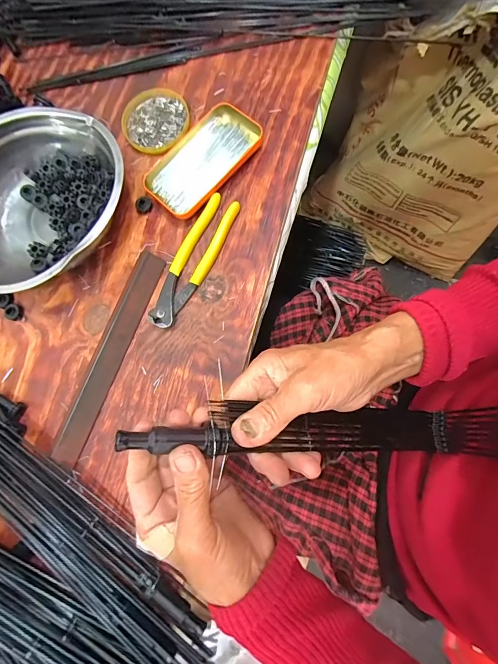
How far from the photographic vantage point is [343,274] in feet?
3.410

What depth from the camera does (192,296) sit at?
41.3 cm

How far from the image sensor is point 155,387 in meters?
0.400

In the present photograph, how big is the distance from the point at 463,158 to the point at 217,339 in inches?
28.58

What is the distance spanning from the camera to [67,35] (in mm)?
511

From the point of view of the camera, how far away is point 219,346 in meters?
0.400

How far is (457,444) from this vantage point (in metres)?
0.322

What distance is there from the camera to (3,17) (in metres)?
0.515

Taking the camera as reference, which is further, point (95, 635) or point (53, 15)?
point (53, 15)

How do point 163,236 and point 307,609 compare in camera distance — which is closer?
point 307,609

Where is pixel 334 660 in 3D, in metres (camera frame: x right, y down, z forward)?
(0.058, 0.221, 0.247)

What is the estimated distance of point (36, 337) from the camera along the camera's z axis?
0.430 metres

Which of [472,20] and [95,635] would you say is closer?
[95,635]

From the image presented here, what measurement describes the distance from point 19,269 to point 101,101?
25.5 centimetres

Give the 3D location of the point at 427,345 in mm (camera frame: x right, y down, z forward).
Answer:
(136, 10, 279)

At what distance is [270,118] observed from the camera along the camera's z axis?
0.453 metres

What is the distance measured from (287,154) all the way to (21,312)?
14.49 inches

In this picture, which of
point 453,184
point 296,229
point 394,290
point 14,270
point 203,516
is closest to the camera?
point 203,516

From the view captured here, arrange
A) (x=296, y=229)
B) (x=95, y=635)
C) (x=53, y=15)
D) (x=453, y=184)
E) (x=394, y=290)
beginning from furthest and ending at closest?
1. (x=394, y=290)
2. (x=296, y=229)
3. (x=453, y=184)
4. (x=53, y=15)
5. (x=95, y=635)

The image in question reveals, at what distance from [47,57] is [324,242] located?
75.9cm

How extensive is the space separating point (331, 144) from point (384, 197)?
0.334m

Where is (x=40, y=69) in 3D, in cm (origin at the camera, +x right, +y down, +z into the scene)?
(-29.2, -36.7, 51.3)

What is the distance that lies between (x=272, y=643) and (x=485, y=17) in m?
0.785
